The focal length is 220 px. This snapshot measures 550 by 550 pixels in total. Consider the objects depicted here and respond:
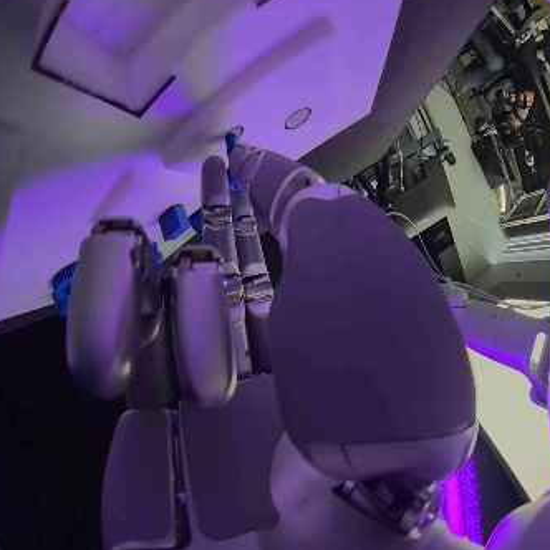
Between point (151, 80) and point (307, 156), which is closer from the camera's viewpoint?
point (151, 80)

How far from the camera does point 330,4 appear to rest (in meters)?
0.067

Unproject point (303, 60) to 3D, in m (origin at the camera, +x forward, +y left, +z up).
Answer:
(0.090, -0.013, 0.087)

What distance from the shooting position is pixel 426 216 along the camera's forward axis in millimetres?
1249

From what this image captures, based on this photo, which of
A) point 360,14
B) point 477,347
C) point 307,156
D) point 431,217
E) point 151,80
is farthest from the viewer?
point 431,217

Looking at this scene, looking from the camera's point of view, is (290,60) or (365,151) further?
(365,151)

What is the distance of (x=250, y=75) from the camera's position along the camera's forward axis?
8.9cm

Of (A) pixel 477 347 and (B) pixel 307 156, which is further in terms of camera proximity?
(A) pixel 477 347

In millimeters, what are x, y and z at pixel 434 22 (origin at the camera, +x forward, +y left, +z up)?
(96, -123, 154)

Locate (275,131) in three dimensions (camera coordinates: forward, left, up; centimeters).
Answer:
(14.8, 0.0, 8.3)

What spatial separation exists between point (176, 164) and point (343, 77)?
0.125 m

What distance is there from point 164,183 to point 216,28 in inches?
4.07

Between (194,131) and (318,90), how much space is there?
8.3 centimetres

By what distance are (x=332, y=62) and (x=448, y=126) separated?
125.65 inches

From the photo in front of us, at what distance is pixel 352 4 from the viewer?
70mm

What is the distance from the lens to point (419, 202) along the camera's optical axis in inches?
49.05

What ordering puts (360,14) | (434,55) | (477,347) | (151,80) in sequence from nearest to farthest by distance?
(151,80), (360,14), (434,55), (477,347)

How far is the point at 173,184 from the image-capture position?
0.469ft

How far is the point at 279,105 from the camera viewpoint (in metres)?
0.119

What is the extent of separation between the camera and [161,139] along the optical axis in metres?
0.102

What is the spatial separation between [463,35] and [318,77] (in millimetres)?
190

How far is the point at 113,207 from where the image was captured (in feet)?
0.407

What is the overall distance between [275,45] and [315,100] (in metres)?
0.061
